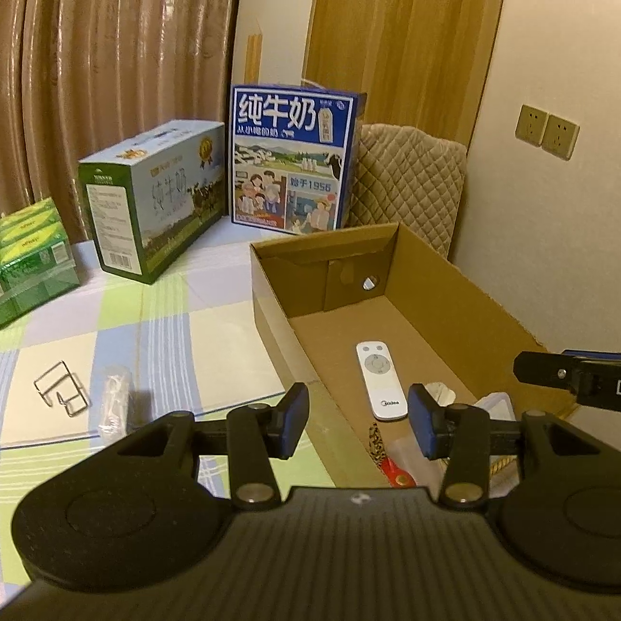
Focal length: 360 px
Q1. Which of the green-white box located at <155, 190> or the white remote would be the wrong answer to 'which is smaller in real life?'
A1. The green-white box

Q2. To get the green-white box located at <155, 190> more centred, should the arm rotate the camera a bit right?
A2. No

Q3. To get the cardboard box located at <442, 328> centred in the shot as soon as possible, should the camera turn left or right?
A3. Right

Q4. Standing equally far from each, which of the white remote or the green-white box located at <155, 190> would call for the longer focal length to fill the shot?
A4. The white remote

